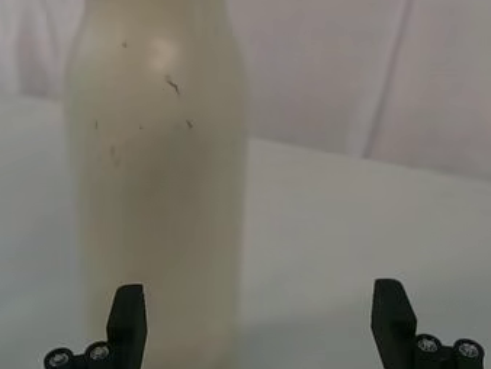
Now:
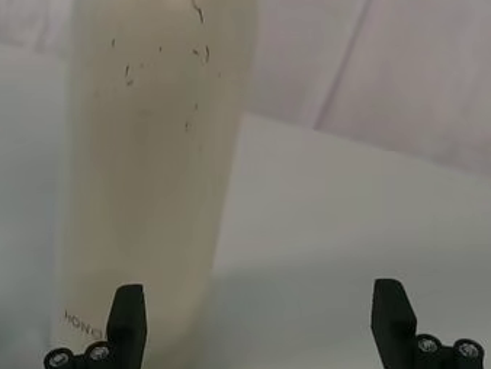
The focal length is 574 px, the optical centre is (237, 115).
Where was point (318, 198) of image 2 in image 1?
[365, 233]
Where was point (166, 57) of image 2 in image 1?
[149, 134]
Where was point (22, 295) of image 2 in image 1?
hidden
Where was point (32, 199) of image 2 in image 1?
[75, 259]
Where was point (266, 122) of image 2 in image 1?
[311, 156]
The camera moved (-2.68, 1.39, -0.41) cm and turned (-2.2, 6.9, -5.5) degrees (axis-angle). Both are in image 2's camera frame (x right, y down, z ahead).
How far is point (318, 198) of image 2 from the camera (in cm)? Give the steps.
Match in image 1: (365, 233)
Lens distortion: small
Without the rotation = (365, 233) rotated by (2.2, -6.9, 5.5) degrees = (283, 216)
Disparity in x = 283 − 318 = -35 px
Pixels from centre = 283 − 237 = 46 px
Depth = (focal length × move right − pixels from centre × move ahead) / disparity = (574 × (-2.68) − 46 × (-0.41)) / (-35) = (-1538.32 − (-18.86)) / (-35) = -1519.46 / (-35) = 43.4 cm
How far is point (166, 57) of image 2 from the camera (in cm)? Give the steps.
Match in image 1: (149, 134)
Lens distortion: small
Without the rotation = (149, 134) rotated by (2.2, -6.9, 5.5) degrees = (76, 100)
Disparity in x = 76 − 166 = -90 px
Pixels from centre = 76 − 237 = -161 px
Depth = (focal length × move right − pixels from centre × move ahead) / disparity = (574 × (-2.68) − (-161) × (-0.41)) / (-90) = (-1538.32 − 66.01) / (-90) = -1604.33 / (-90) = 17.8 cm
